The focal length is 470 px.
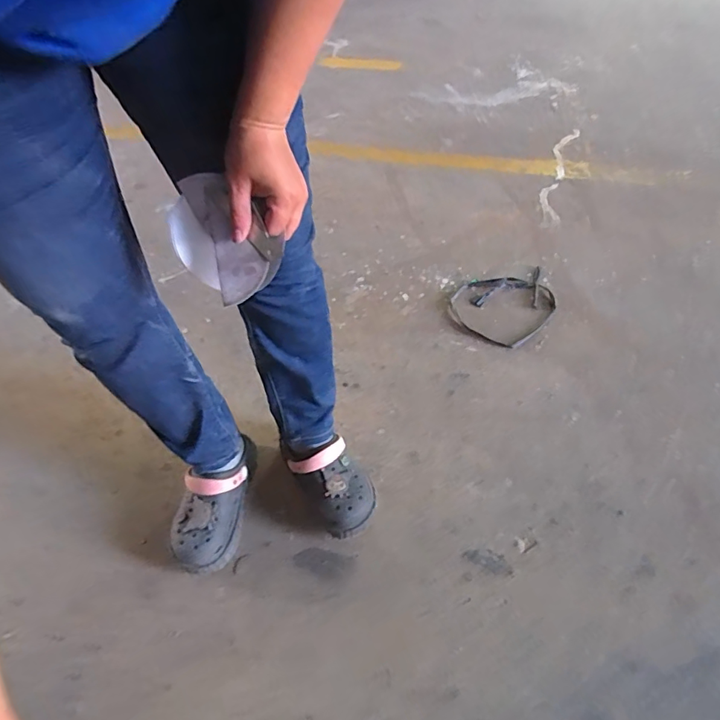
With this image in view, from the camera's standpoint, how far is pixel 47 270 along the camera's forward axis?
0.512m

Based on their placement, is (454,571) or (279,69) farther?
(454,571)

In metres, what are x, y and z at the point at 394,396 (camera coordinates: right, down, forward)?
(0.077, 0.078, 1.002)

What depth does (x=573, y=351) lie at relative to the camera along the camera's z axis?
102.5 cm

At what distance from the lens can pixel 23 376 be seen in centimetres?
109.9

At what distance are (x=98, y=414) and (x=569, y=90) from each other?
210.3cm

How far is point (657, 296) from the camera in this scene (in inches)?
43.18

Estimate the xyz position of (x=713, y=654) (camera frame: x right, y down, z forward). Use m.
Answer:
(0.511, 0.425, 0.628)

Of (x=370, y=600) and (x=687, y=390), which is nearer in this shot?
(x=370, y=600)

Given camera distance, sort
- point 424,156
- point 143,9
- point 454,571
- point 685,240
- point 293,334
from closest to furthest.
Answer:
point 143,9 → point 293,334 → point 454,571 → point 685,240 → point 424,156

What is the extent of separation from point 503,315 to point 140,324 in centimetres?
80.0

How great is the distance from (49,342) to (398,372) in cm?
83.5

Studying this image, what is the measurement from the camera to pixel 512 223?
1361 millimetres

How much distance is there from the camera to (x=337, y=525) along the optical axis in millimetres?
777

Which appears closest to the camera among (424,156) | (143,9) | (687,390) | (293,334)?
(143,9)

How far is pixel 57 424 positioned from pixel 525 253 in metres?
1.167

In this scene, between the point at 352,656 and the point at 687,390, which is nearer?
the point at 352,656

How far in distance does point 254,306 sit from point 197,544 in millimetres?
403

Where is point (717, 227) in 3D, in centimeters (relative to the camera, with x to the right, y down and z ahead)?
(102.3, -38.1, 126.0)

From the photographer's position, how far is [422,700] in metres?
0.660

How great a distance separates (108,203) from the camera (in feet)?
1.770

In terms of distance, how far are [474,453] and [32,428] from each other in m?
0.860

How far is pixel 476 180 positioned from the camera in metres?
1.545
